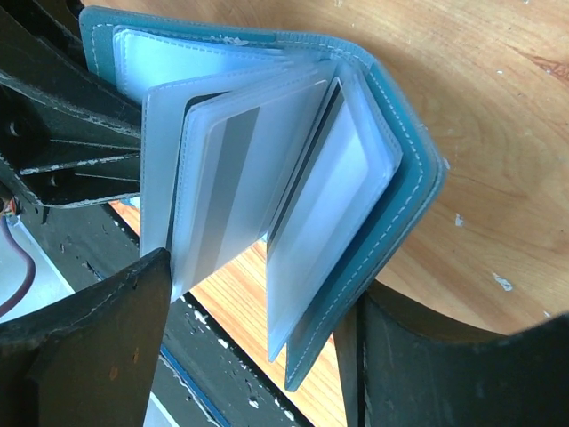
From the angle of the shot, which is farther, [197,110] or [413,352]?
[197,110]

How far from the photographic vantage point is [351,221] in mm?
91

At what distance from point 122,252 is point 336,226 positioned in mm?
234

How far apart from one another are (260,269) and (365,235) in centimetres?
11.8

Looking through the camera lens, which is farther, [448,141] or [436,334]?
[448,141]

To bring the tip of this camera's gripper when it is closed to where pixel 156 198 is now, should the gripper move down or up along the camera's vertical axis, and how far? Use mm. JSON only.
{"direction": "up", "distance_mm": 22}

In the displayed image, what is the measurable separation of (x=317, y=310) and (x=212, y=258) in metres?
0.047

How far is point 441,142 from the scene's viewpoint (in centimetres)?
13.6

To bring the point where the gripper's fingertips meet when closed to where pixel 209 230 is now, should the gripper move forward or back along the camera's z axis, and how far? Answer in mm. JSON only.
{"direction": "back", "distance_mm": 25}

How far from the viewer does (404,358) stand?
0.222ft

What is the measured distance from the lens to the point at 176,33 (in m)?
0.115

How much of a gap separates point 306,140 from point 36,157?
10.0 centimetres

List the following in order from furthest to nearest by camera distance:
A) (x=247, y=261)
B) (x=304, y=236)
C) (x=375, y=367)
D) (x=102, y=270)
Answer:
(x=102, y=270) > (x=247, y=261) > (x=304, y=236) > (x=375, y=367)

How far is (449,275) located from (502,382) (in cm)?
10.9

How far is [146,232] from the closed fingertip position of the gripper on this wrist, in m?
0.041

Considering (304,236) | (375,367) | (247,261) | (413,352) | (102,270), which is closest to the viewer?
(413,352)

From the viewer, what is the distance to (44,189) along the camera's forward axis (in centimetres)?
14.6

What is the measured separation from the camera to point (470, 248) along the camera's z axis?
0.141 meters

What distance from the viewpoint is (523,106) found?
12.0 centimetres

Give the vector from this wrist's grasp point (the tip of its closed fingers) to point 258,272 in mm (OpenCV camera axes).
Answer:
(0, 15, 58)

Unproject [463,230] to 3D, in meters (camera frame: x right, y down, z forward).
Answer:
(0.064, 0.006, 0.141)

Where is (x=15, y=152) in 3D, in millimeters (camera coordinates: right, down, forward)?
(-95, -22, 129)

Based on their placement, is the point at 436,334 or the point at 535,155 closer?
the point at 436,334

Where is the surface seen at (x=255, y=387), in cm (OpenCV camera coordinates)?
(-1.8, 10.8, 23.7)

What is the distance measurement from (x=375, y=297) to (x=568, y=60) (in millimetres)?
88

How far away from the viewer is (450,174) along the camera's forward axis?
0.452 feet

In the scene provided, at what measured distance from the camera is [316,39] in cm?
12.4
